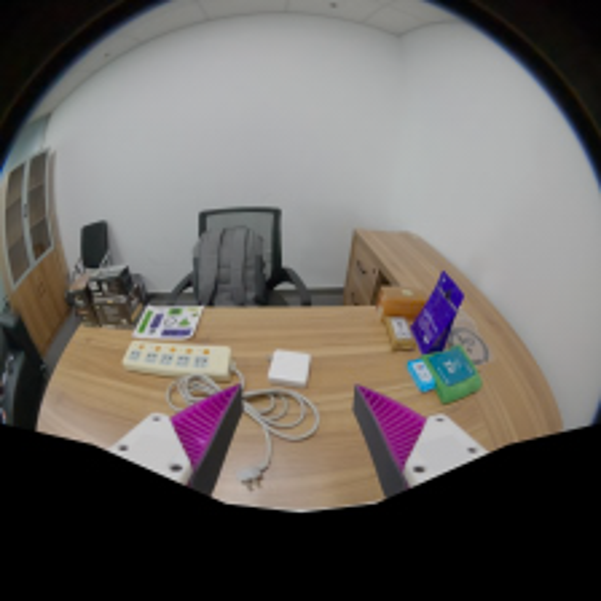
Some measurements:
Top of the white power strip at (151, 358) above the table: 0.03 meters
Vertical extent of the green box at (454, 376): 0.03 meters
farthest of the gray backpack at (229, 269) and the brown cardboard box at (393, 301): The gray backpack
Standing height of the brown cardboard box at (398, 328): 0.03 meters
